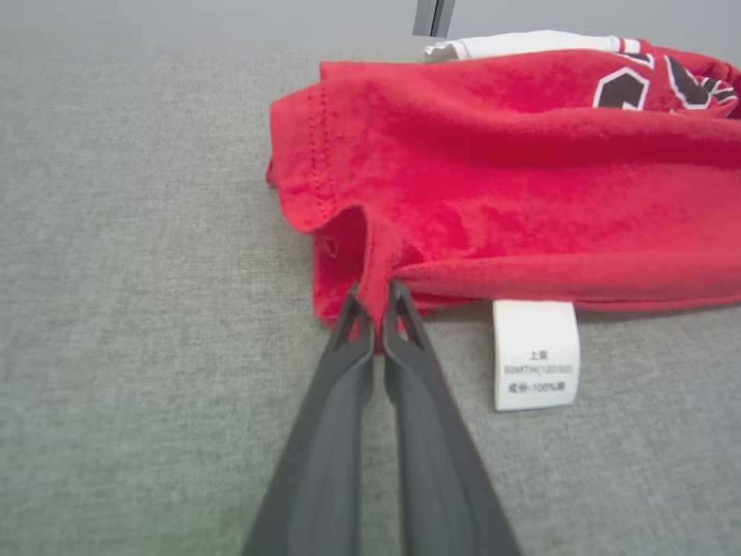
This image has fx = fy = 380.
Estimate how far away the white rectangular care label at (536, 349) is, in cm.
11.0
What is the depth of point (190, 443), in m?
0.10
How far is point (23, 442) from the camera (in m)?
0.09
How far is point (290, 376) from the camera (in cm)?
10.8
